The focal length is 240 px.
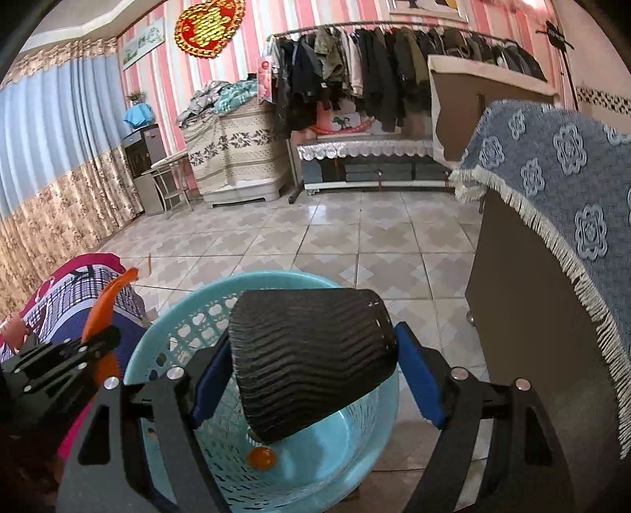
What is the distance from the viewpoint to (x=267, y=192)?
1.868 metres

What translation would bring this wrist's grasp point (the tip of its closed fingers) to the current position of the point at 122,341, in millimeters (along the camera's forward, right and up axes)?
(104, -260, -74)

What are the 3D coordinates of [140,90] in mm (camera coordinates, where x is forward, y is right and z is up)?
(1744, -2062, 1978)

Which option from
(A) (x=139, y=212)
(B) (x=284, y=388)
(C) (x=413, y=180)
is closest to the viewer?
(B) (x=284, y=388)

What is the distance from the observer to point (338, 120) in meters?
1.827

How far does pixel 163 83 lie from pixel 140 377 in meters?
2.950

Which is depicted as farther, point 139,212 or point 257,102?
point 139,212

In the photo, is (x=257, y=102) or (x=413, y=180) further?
(x=413, y=180)

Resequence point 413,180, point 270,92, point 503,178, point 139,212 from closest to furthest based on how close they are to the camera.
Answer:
1. point 503,178
2. point 270,92
3. point 413,180
4. point 139,212

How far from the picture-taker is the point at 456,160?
4.149 ft

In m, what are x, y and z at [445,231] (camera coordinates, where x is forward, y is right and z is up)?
(1.205, 0.716, 0.152)

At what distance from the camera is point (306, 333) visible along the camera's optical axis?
0.095 meters

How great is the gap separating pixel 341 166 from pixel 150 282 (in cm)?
153.5

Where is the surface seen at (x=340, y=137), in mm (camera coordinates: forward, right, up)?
(1750, 188, 959)

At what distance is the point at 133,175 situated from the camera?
7.030 feet

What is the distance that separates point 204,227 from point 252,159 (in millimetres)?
634

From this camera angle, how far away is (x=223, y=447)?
243 millimetres

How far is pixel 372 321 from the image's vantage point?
10.0 cm

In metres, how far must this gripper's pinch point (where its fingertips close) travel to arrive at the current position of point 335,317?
0.032

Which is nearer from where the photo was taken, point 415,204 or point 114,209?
point 415,204

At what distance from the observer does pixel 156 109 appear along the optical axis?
1.914 m

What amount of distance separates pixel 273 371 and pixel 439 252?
3.778 ft

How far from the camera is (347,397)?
3.61 inches

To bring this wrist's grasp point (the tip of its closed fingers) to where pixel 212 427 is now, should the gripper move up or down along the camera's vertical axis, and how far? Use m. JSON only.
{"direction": "down", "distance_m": 0.195}

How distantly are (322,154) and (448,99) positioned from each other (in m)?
0.985

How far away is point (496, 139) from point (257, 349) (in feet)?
2.015

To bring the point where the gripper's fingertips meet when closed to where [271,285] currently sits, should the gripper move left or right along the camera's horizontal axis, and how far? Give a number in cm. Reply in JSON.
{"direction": "left", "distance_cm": 5.1}
